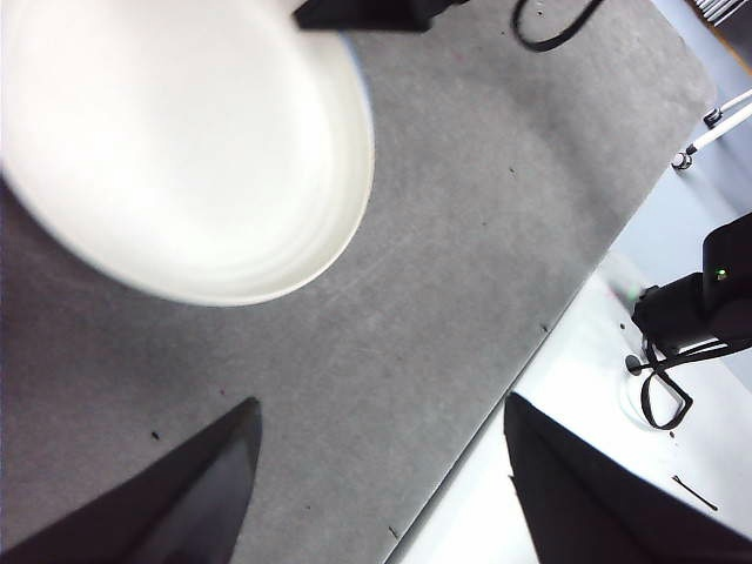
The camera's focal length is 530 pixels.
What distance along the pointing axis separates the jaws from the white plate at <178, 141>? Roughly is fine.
20 centimeters
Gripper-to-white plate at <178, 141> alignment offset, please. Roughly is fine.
11 centimeters left; 4 centimeters up
